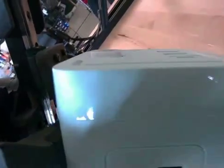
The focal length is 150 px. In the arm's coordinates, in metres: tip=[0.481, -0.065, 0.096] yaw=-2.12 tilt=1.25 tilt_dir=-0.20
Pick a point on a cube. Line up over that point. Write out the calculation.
Cube: at (153, 107)
Spot straight below the gripper: (200, 146)
Error right in the picture: about 0.039 m (measured in the arm's xy plane; from this camera angle, the point appears left of the landing spot)
Error up in the picture: about -0.035 m (measured in the arm's xy plane; from this camera angle, the point appears above the landing spot)
Picture right, in the arm's axes = (cos(yaw), sin(yaw)) = (cos(-2.12), sin(-2.12)) = (-0.522, -0.853)
Picture up, in the arm's axes = (-sin(yaw), cos(yaw)) = (0.853, -0.522)
Move = error right * picture right + error up * picture up = 0.039 * (-0.522, -0.853) + (-0.035) * (0.853, -0.522) = (-0.050, -0.015) m
New position = tip + move = (0.481, -0.065) + (-0.050, -0.015) = (0.431, -0.080) m
Distance to move = sqrt((-0.050)^2 + (-0.015)^2) = 0.052 m
Already lined up (within 0.02 m)? 0.052 >= 0.02, so no
